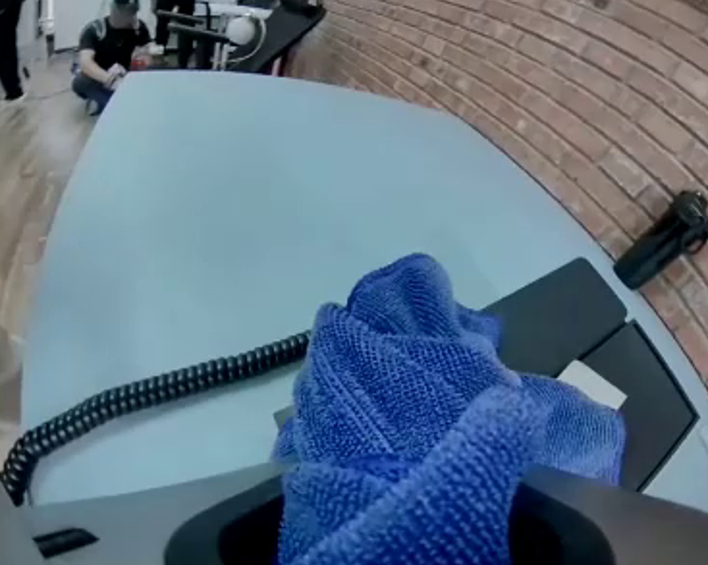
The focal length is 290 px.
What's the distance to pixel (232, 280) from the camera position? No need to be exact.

Pixel (232, 280) is at a depth of 19 cm.

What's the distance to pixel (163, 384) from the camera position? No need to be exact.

Pixel (163, 384) is at a depth of 12 cm.

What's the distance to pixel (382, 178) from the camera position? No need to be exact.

Pixel (382, 178) is at a depth of 34 cm.

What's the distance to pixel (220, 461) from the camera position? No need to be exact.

Pixel (220, 461) is at a depth of 12 cm.

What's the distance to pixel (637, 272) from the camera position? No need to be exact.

Pixel (637, 272) is at a depth of 39 cm.

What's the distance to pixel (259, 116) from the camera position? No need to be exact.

Pixel (259, 116) is at a depth of 36 cm.

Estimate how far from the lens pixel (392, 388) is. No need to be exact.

Pixel (392, 388) sits 8 cm from the camera.

